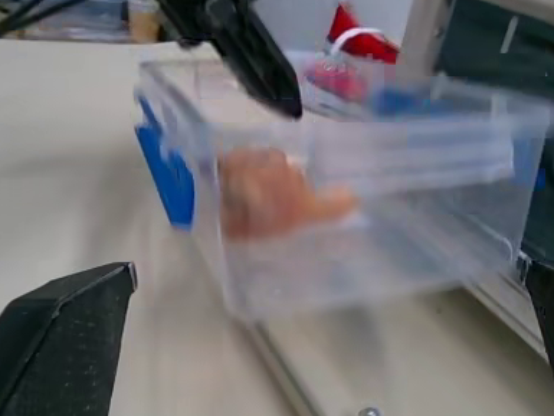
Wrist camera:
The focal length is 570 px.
point x=100, y=317 or point x=22, y=357 farther away:
Point x=100, y=317
greater camera distance (point x=100, y=205, point x=507, y=15):
Point x=100, y=205
line length point x=510, y=413 to point x=285, y=396:
11.1 cm
point x=225, y=402 z-depth:
24.8 cm
point x=510, y=413 distance from lens:
26.5 cm
